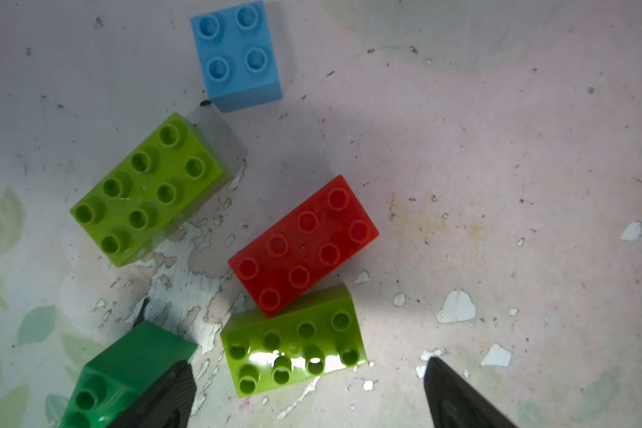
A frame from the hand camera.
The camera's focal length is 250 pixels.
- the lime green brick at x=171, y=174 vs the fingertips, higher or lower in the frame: higher
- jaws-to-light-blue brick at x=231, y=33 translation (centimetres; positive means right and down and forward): [-3, -11, 7]
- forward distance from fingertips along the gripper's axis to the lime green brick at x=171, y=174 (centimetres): 4
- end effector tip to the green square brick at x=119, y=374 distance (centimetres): 8
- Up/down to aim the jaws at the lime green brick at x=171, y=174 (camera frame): up
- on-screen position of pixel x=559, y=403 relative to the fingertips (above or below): below
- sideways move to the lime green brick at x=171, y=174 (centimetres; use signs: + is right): -6
